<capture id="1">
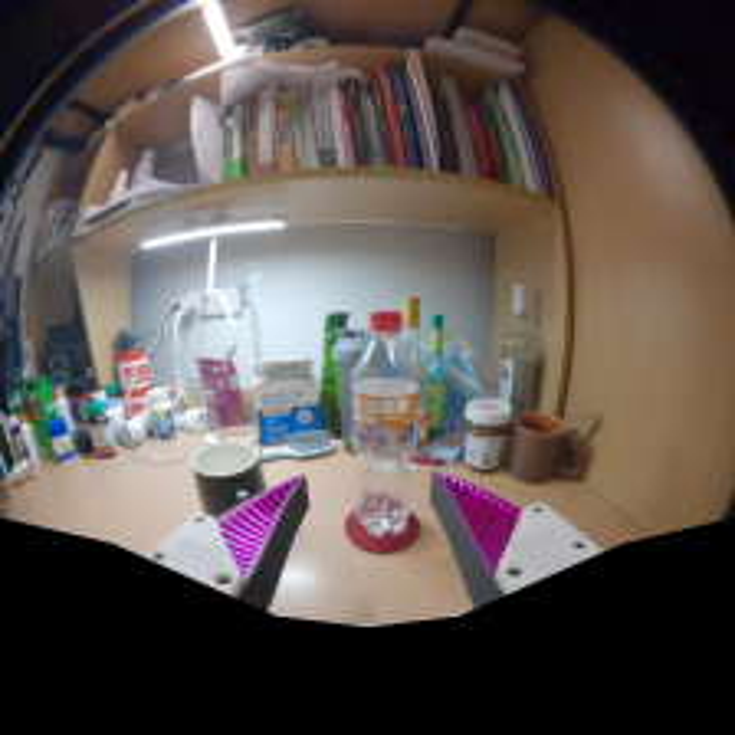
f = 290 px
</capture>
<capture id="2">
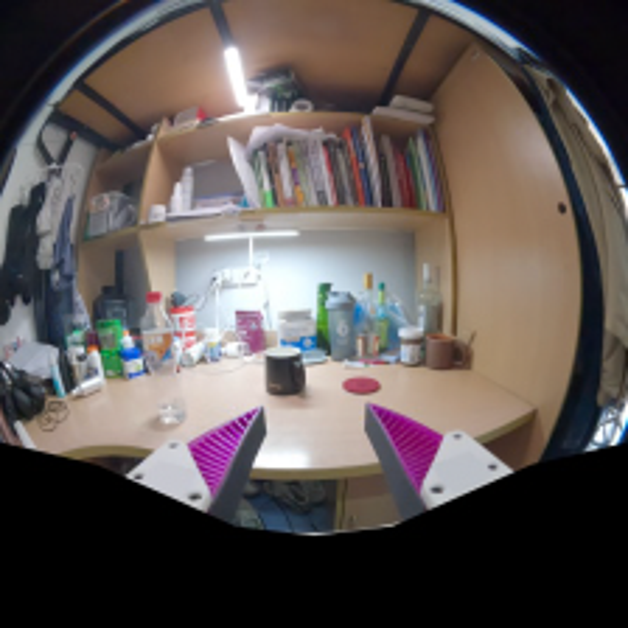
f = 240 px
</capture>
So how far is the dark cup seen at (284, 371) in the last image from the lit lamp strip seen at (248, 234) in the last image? around 17.3 inches
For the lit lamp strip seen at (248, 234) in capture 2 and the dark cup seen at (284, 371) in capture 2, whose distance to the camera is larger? the lit lamp strip
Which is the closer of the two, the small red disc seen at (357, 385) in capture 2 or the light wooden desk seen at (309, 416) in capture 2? the light wooden desk
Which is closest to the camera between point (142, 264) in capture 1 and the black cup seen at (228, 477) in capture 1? the black cup seen at (228, 477) in capture 1
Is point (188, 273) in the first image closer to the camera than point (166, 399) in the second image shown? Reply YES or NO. NO
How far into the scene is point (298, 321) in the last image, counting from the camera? around 32.4 inches
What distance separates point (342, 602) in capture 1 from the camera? around 8.1 inches
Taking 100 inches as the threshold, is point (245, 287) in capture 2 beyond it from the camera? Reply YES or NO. NO
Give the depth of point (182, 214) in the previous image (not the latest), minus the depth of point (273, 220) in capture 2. -13.0 inches
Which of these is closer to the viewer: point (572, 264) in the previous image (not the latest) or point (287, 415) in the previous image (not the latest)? point (572, 264) in the previous image (not the latest)
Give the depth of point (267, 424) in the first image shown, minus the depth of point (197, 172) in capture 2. -14.8 inches
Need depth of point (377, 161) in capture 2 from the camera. around 25.3 inches
